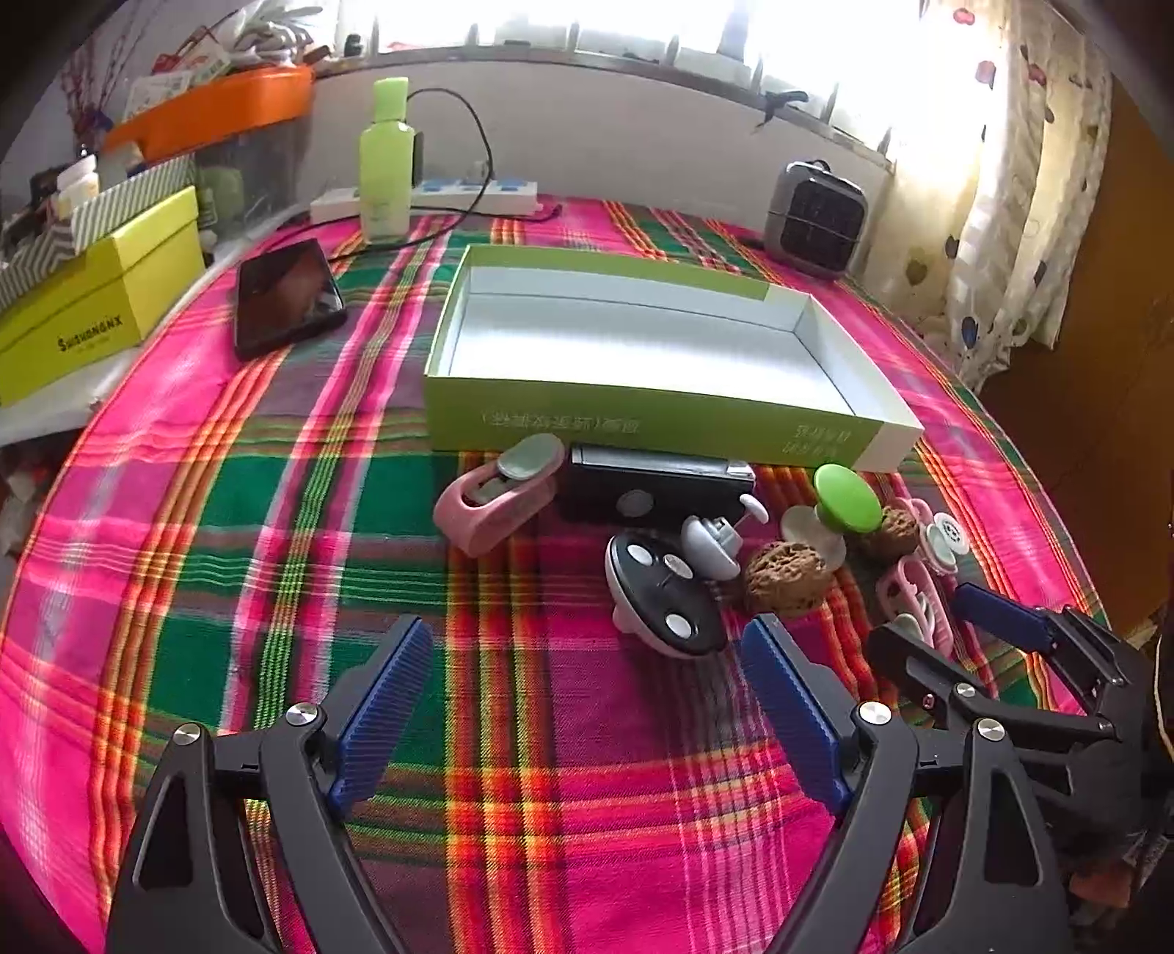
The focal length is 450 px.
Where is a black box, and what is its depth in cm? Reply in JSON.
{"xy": [654, 485], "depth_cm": 15.1}
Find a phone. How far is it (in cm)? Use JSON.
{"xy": [287, 294], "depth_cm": 22.8}
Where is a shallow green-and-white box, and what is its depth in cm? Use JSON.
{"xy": [646, 426], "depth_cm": 17.2}
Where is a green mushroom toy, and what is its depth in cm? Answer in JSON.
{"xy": [844, 503], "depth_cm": 15.0}
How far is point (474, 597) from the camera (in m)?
0.138
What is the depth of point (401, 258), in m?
0.297
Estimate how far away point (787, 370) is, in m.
0.262
